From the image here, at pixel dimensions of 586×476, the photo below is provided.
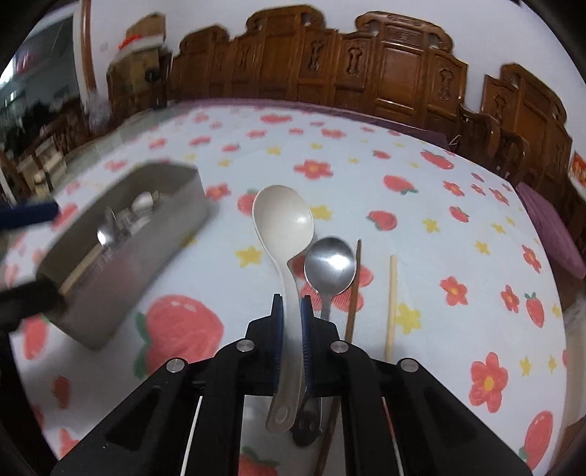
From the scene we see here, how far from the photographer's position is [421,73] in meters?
0.720

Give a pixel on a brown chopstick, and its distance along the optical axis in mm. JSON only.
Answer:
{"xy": [353, 293], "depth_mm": 176}

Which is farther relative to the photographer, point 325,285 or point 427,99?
point 427,99

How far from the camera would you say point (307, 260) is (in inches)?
7.07

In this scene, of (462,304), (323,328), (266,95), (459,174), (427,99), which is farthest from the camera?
(266,95)

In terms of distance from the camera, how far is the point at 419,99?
2.621ft

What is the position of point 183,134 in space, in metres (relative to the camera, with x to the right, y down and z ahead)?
(-0.258, -0.267, 0.445)

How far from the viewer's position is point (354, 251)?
8.15 inches

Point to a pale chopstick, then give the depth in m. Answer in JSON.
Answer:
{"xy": [392, 304], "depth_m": 0.168}

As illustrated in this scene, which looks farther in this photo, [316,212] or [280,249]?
[316,212]

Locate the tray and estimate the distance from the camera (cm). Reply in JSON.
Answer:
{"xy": [121, 278], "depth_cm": 14.2}

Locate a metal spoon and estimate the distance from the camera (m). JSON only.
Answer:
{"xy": [330, 266], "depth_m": 0.173}

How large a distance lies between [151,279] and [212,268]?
6.1cm

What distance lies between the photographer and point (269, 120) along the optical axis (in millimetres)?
477

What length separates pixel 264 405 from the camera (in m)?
0.119

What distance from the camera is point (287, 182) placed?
0.934ft

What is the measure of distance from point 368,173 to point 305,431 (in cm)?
32.0

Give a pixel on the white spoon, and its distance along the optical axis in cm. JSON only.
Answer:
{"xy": [284, 220], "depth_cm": 17.7}

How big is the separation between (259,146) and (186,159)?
0.131m

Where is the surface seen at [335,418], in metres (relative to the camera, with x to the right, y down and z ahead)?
(0.028, 0.109, 0.111)

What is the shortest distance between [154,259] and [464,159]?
2.074 feet

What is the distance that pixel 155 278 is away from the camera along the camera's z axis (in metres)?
0.182
